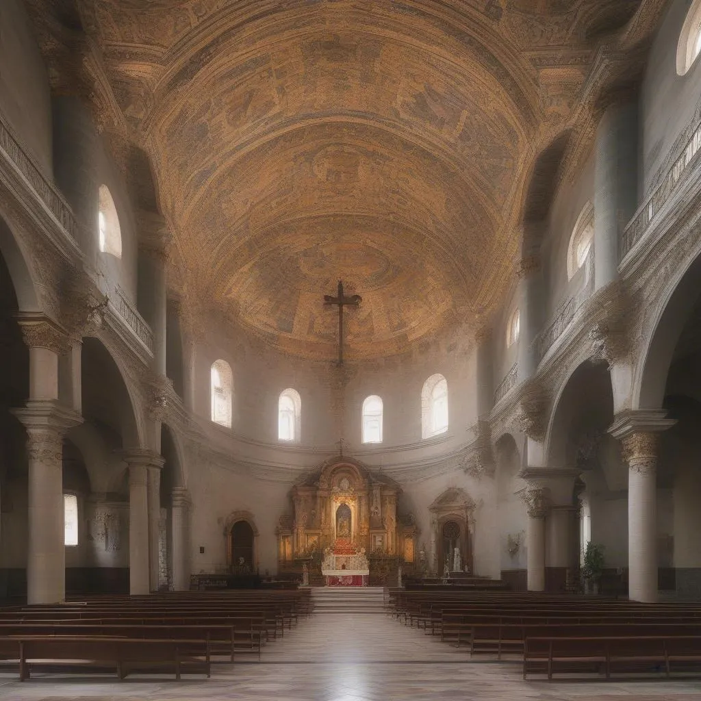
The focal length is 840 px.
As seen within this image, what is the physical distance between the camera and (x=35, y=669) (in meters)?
12.4

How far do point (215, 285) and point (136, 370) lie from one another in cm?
1268

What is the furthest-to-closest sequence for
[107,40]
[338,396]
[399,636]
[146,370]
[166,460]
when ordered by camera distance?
[338,396]
[166,460]
[146,370]
[107,40]
[399,636]

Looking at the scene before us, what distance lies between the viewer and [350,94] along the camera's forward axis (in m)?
30.5

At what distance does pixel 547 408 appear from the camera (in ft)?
87.2

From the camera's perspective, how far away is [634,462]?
61.7 ft

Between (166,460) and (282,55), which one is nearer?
(282,55)

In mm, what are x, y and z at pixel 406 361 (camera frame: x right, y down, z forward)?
(2963, 564, 44656)

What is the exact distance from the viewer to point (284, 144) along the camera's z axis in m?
32.7

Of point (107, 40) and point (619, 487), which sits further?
point (619, 487)

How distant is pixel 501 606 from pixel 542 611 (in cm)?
147

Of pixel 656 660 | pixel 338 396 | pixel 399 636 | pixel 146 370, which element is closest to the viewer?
pixel 656 660

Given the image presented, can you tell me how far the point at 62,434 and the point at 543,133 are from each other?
53.4ft

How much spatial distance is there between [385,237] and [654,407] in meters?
24.3

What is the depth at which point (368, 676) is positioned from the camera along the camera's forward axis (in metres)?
11.7

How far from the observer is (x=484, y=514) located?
3659 centimetres

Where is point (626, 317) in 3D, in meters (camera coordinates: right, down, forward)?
(6.25, -0.74, 19.03)

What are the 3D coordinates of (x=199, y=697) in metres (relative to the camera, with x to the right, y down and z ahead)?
(-1.79, 4.10, 9.95)

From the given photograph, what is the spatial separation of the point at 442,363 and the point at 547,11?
21940 mm

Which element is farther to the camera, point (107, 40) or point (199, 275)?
point (199, 275)

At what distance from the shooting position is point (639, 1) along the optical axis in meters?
21.0

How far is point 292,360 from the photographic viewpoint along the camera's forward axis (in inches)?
1777

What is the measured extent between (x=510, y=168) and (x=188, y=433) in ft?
53.9
